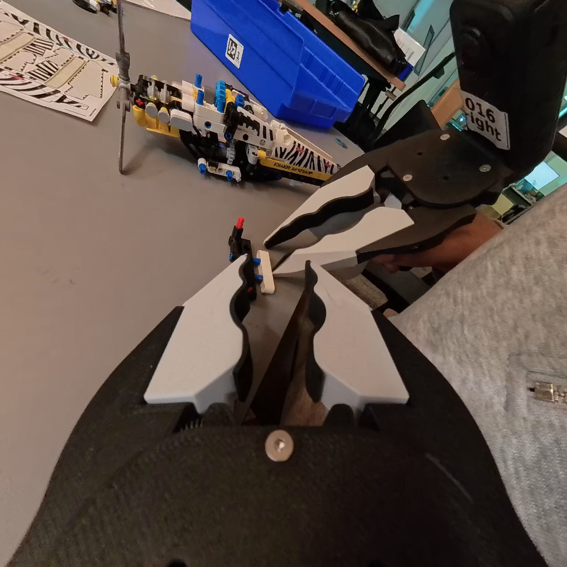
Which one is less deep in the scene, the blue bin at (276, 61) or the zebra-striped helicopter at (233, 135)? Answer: That's the zebra-striped helicopter.
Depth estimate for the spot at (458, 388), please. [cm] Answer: It's about 12.0 cm away.
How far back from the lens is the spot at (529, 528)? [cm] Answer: Its depth is about 8.2 cm.
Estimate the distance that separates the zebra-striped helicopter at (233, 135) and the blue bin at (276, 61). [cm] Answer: About 26.7 cm, straight-line.
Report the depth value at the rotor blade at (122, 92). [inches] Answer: Somewhere near 6.8 in.
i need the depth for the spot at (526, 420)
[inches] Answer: I'd say 3.8 in.
